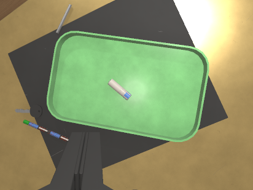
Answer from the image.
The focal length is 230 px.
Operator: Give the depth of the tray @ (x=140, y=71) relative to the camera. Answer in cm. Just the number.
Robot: 46.2
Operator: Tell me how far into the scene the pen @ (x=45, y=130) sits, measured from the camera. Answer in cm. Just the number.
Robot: 46.9
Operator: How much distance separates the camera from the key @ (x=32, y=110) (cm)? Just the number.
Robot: 47.5
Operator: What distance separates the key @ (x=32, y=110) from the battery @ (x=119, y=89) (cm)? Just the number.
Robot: 19.1
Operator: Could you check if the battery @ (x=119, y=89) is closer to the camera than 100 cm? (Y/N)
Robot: Y.
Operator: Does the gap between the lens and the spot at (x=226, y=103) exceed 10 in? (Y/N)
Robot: Y.
